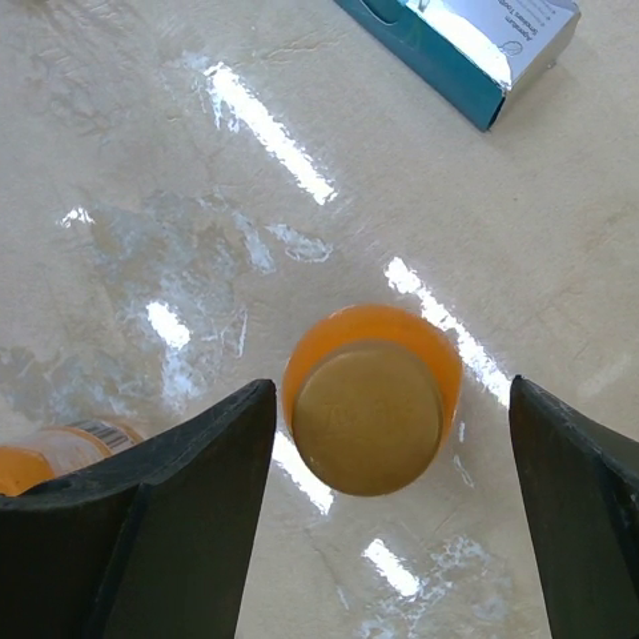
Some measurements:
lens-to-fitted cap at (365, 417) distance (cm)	13.0
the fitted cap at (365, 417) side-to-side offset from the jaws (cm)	0.6 to the left
